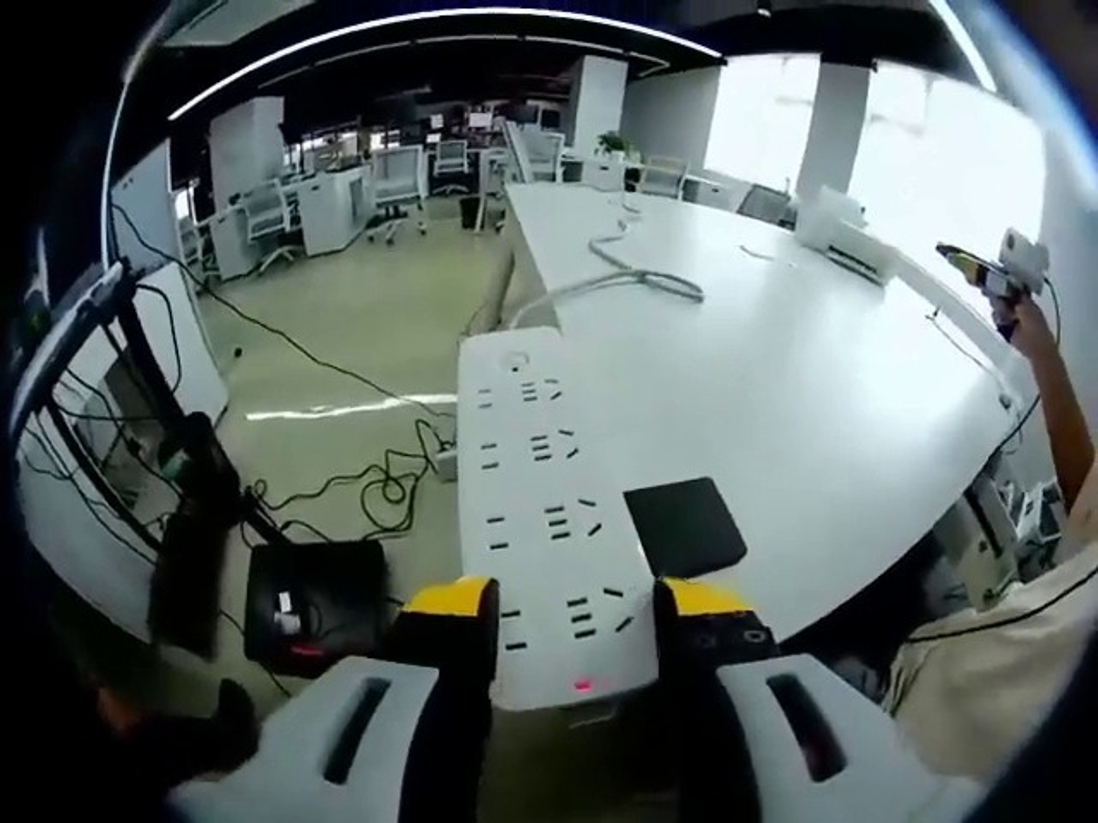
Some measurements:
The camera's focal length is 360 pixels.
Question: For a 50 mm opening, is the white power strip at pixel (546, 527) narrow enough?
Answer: no

